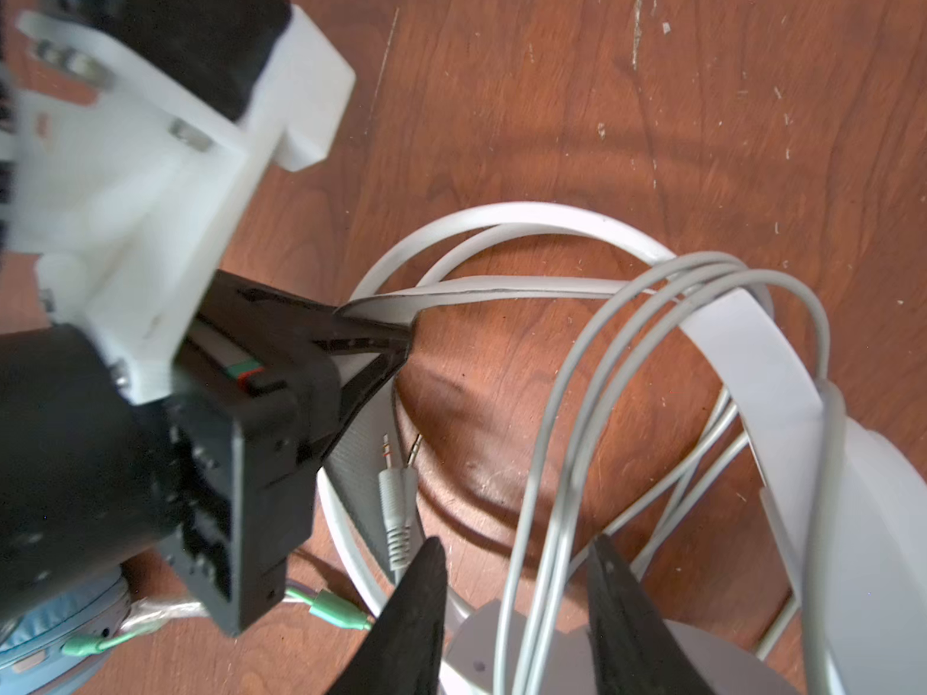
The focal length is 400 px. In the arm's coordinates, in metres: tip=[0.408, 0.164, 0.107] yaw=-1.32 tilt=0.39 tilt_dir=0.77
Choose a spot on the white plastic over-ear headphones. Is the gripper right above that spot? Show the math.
White plastic over-ear headphones: pixel (765, 365)
Spot straight below the gripper: (551, 419)
Gap right in the image ~ 0.063 m
Gap up in the image ~ 0.040 m
Image right, in the arm's axes = (cos(yaw), sin(yaw)) = (cos(-1.32), sin(-1.32)) = (0.248, -0.969)
Image up, in the arm's axes = (-sin(yaw), cos(yaw)) = (0.969, 0.248)
Move = gap right * image right + gap up * image up = 0.063 * (0.248, -0.969) + 0.040 * (0.969, 0.248) = (0.054, -0.051) m
New position = tip + move = (0.408, 0.164) + (0.054, -0.051) = (0.462, 0.113) m
Distance to move = sqrt(0.054**2 + (-0.051)**2) = 0.074 m
Lined up (within 0.02 m)? 0.074 >= 0.02, so no
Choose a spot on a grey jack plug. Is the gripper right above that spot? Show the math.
Grey jack plug: pixel (395, 495)
Spot straight below the gripper: (551, 419)
Gap right in the image ~ -0.059 m
Gap up in the image ~ -0.022 m
Image right, in the arm's axes = (cos(yaw), sin(yaw)) = (cos(-1.32), sin(-1.32)) = (0.248, -0.969)
Image up, in the arm's axes = (-sin(yaw), cos(yaw)) = (0.969, 0.248)
Move = gap right * image right + gap up * image up = -0.059 * (0.248, -0.969) + (-0.022) * (0.969, 0.248) = (-0.036, 0.052) m
New position = tip + move = (0.408, 0.164) + (-0.036, 0.052) = (0.372, 0.216) m
Distance to move = sqrt((-0.036)**2 + 0.052**2) = 0.063 m
Lined up (within 0.02 m)? 0.063 >= 0.02, so no
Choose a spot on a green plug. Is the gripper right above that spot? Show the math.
Green plug: pixel (334, 610)
Spot straight below the gripper: (551, 419)
Gap right in the image ~ -0.112 m
Gap up in the image ~ -0.102 m
Image right, in the arm's axes = (cos(yaw), sin(yaw)) = (cos(-1.32), sin(-1.32)) = (0.248, -0.969)
Image up, in the arm's axes = (-sin(yaw), cos(yaw)) = (0.969, 0.248)
Move = gap right * image right + gap up * image up = -0.112 * (0.248, -0.969) + (-0.102) * (0.969, 0.248) = (-0.127, 0.083) m
New position = tip + move = (0.408, 0.164) + (-0.127, 0.083) = (0.281, 0.247) m
Distance to move = sqrt((-0.127)**2 + 0.083**2) = 0.152 m
Lined up (within 0.02 m)? 0.152 >= 0.02, so no
